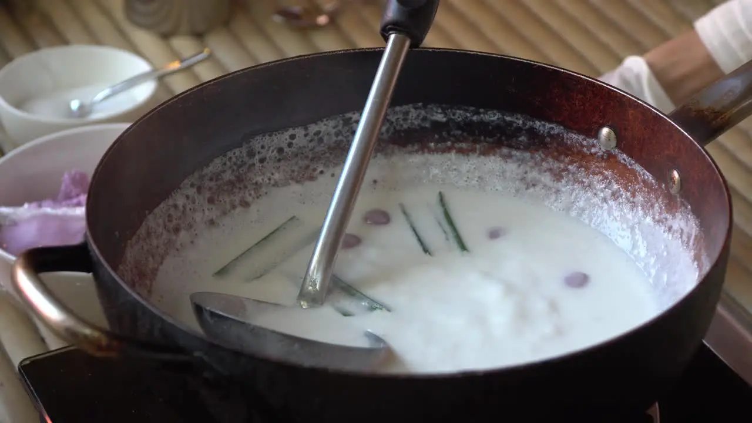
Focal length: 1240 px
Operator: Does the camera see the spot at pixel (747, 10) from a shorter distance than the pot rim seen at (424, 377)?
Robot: No
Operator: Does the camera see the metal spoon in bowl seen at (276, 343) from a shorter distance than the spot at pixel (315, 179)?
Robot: Yes
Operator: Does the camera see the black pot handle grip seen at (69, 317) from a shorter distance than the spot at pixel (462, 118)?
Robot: Yes
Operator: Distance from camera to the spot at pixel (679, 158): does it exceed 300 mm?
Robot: Yes
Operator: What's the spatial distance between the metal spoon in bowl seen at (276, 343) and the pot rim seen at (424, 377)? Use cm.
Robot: 11.3
